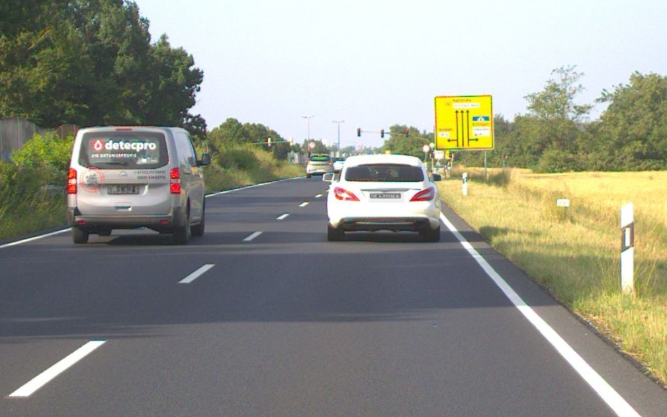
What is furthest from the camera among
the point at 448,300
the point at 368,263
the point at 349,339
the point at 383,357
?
the point at 368,263

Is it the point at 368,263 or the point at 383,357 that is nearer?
the point at 383,357

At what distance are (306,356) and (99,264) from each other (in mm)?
13298

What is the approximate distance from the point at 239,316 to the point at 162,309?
1.12m

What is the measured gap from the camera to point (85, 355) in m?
16.6

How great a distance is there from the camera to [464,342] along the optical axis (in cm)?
1831

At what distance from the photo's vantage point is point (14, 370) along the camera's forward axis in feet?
51.4

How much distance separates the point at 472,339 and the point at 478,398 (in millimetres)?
4500

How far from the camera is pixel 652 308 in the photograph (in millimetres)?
20492

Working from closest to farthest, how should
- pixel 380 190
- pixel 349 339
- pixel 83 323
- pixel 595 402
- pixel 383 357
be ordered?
pixel 595 402, pixel 383 357, pixel 349 339, pixel 83 323, pixel 380 190

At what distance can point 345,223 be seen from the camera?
120 ft

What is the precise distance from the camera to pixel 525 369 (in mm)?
16027

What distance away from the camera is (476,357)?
16.7 meters

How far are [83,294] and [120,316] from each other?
330 cm

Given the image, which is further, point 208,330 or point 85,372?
point 208,330

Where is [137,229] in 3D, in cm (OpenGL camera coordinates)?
(-301, -31, -3498)

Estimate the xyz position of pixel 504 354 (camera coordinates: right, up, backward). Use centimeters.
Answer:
(130, -110, -1717)

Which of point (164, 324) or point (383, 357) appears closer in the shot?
point (383, 357)

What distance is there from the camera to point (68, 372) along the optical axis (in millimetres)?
15474

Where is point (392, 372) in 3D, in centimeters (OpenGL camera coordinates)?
(41, -112, -1566)

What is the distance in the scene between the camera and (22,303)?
22.7 metres

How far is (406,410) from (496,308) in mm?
8733

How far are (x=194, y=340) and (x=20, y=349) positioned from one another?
1.58 m
